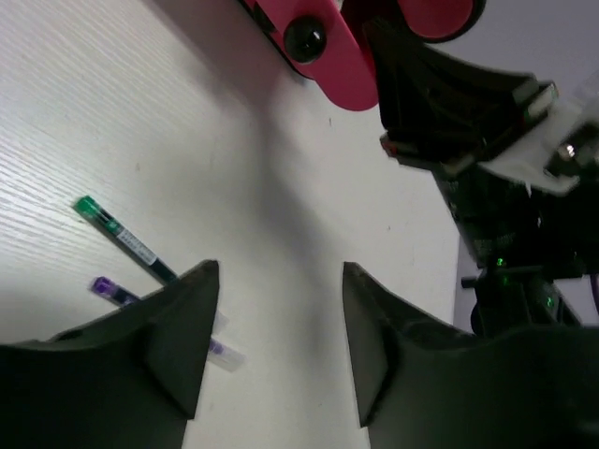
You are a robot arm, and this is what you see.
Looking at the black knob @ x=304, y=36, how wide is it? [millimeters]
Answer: approximately 29 millimeters
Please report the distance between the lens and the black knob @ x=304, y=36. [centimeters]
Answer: approximately 24.2 centimeters
